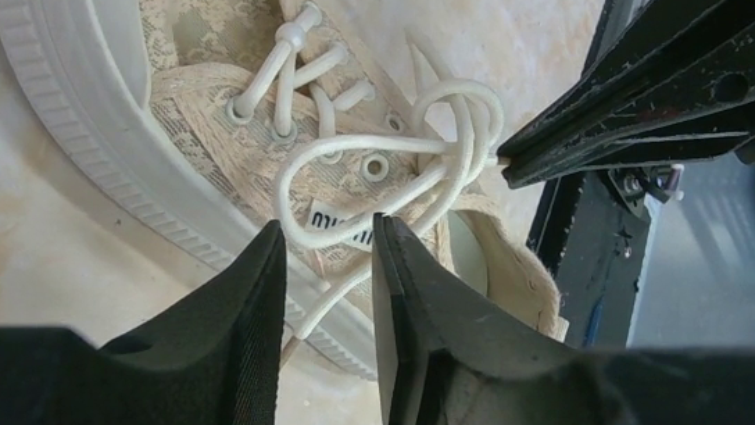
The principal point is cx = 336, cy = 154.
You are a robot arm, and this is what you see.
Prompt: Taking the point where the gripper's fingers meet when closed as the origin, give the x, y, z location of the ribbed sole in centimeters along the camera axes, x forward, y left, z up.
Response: (1.8, 8.6, 4.7)

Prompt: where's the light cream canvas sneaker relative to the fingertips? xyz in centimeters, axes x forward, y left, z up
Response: (2.9, 3.5, 3.5)

